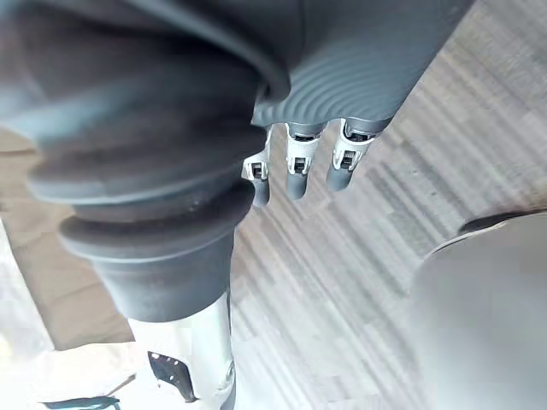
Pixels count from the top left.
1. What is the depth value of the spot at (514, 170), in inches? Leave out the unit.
17.6
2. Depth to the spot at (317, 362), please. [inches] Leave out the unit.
34.2
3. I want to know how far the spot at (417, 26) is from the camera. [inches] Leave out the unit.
2.4
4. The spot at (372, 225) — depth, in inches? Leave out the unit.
25.0
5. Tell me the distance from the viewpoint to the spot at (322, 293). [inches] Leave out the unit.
30.8
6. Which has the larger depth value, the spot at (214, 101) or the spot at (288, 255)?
spot at (288, 255)
